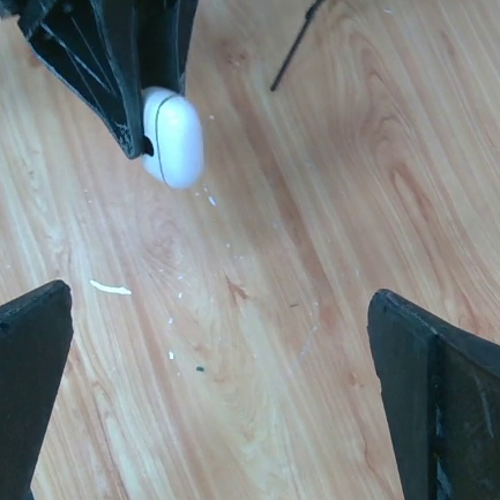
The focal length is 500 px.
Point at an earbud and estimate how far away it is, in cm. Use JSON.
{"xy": [170, 119], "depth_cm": 24.9}
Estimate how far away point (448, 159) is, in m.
0.399
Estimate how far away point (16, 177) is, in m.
0.410
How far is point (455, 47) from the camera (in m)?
0.411
